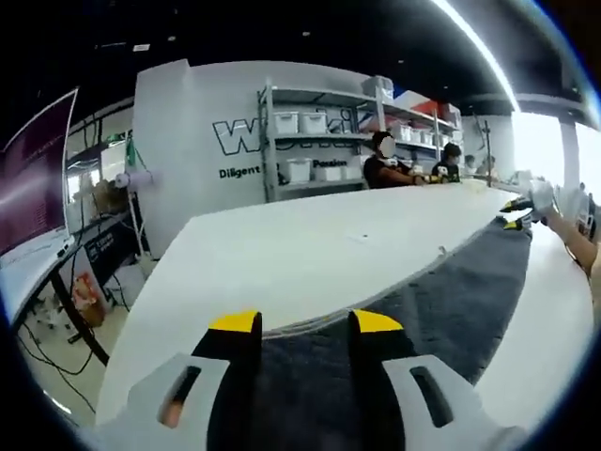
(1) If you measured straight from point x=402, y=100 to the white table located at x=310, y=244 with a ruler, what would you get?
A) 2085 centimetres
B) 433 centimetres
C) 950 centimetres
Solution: B) 433 centimetres
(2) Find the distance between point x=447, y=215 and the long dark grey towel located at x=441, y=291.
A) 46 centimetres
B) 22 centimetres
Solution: A) 46 centimetres
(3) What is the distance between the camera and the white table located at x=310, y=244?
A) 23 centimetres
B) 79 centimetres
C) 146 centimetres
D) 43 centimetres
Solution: D) 43 centimetres
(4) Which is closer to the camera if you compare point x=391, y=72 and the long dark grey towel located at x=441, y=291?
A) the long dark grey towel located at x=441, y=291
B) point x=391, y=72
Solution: A) the long dark grey towel located at x=441, y=291
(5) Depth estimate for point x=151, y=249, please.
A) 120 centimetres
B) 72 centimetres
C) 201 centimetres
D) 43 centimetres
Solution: C) 201 centimetres
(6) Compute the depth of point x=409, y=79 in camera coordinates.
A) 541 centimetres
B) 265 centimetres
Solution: B) 265 centimetres
